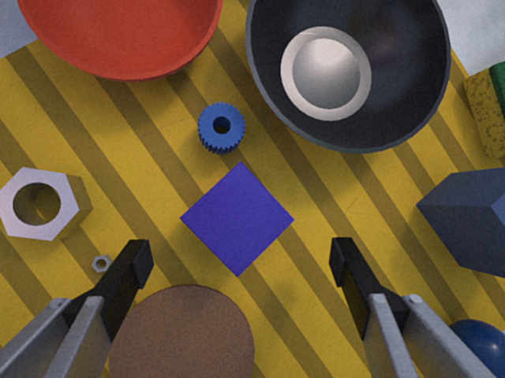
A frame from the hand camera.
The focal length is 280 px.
Input: Should the gripper go up or down in the onboard camera view so it's aimed squarely at the bowl at (124,34)?
Output: up
Input: Please give the three-axis offset from the jaws to the block at (470,218). (Unit: cm)
Output: right by 14.6, up by 0.9, forward by 2.1
Input: The block at (237,219): nearer than 3.7 cm to the end effector's fingertips? (yes/no)
Output: yes
Input: How far ahead of the fingertips, along the approach axis, is the gear, in cm? Number only.
Output: 5.1
